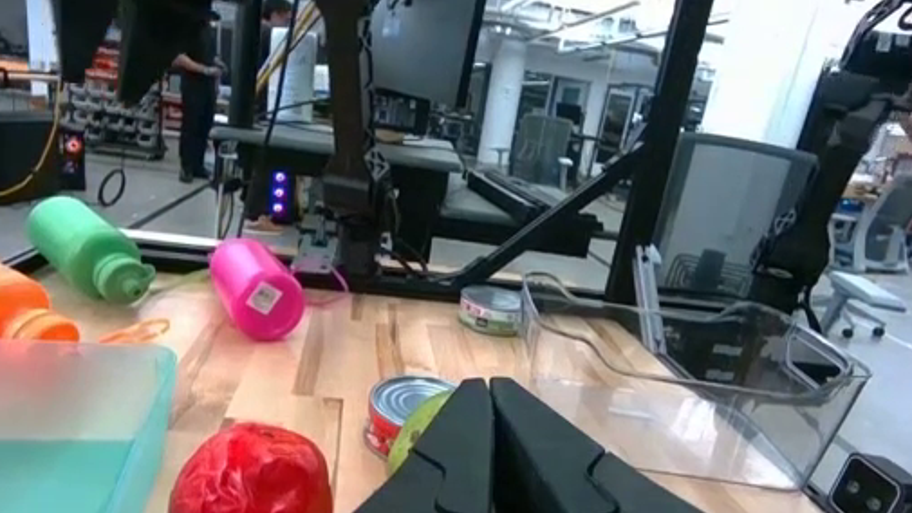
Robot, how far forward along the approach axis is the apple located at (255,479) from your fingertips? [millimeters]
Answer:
Looks like 133 mm.
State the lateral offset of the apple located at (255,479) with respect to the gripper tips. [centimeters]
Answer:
Close to 9.6 cm to the left.
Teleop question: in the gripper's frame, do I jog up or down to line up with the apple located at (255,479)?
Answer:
Shift down.
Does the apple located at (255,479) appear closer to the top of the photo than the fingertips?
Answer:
No.
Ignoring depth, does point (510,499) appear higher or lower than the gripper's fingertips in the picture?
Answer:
Point (510,499) is lower in the picture.
